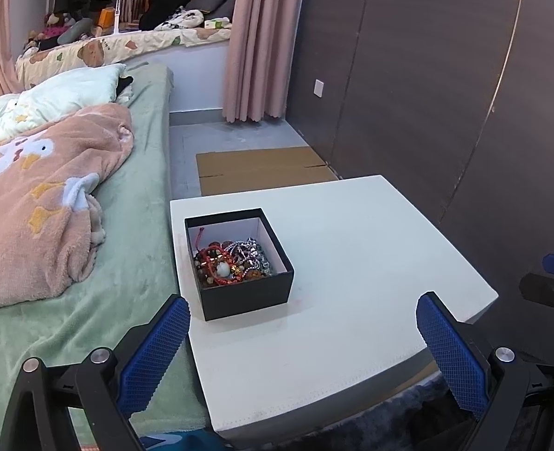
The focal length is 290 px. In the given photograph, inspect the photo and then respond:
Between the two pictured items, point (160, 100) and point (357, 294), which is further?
point (160, 100)

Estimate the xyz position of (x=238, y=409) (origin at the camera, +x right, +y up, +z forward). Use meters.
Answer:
(-0.041, -0.181, 0.238)

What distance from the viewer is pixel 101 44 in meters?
1.251

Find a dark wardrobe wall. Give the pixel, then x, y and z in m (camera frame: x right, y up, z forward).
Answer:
(487, 81), at (0.595, 0.415, 0.573)

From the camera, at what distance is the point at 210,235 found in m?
0.382

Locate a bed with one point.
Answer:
(46, 244)

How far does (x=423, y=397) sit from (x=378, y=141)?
38.49 inches

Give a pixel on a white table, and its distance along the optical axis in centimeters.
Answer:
[347,290], 37.0 centimeters

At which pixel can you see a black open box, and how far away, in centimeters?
(240, 264), 34.8 centimeters

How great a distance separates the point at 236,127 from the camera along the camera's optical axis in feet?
6.064

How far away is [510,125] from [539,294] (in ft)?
2.293

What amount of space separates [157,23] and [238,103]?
872mm

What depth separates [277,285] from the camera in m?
0.317

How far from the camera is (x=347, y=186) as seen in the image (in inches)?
22.29

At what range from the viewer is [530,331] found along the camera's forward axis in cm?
52.9

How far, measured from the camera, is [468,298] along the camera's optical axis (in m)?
0.356

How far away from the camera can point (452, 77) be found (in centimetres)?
68.9

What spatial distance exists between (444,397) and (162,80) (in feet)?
5.284

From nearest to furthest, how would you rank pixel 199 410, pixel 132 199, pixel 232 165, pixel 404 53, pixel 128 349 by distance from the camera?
1. pixel 128 349
2. pixel 199 410
3. pixel 132 199
4. pixel 404 53
5. pixel 232 165

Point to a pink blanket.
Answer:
(23, 205)

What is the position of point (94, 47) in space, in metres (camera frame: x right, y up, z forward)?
(-1.173, 1.079, 1.240)
